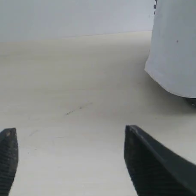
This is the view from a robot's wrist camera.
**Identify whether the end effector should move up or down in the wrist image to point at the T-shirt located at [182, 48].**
Head up to aim at the T-shirt located at [182, 48].

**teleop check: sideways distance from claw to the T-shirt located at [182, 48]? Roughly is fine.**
My estimate is 168 mm to the right.

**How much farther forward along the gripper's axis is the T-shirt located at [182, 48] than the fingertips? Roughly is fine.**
214 mm or so.

